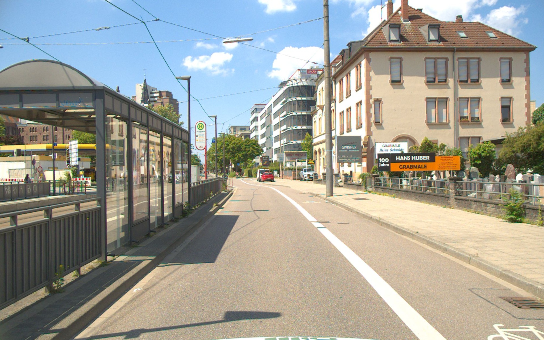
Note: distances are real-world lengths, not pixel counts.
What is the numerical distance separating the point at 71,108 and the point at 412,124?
36149mm

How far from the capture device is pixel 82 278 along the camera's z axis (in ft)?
19.7

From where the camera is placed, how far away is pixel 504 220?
12.0m

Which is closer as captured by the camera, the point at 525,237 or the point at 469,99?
the point at 525,237

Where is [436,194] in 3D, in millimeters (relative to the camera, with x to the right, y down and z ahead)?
(6027, 971, 17199)

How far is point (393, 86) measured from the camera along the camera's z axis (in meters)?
39.7

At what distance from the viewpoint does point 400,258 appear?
8.06m

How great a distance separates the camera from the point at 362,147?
41.8 meters

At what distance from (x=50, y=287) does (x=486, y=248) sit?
7250 millimetres

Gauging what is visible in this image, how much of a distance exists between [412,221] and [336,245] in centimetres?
405

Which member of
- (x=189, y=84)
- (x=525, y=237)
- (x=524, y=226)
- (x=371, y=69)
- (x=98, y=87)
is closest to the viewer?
(x=98, y=87)

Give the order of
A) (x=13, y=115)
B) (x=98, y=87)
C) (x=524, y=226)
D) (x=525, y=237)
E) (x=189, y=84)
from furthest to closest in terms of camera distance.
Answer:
(x=189, y=84)
(x=524, y=226)
(x=525, y=237)
(x=13, y=115)
(x=98, y=87)

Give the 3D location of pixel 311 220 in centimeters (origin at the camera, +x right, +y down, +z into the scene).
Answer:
(111, 162, 1447)

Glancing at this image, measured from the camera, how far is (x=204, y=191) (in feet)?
64.4

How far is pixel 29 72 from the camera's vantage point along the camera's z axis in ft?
22.8

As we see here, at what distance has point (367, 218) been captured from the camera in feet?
49.6

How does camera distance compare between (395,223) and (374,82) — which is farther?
(374,82)

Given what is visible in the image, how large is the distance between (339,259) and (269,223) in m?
5.76

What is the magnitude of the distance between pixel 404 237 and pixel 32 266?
811 centimetres

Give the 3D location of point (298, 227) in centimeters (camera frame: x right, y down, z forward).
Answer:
(61, 157, 1263)

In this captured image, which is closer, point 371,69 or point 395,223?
point 395,223

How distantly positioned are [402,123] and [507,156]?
12838 mm

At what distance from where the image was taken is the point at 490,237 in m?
9.56
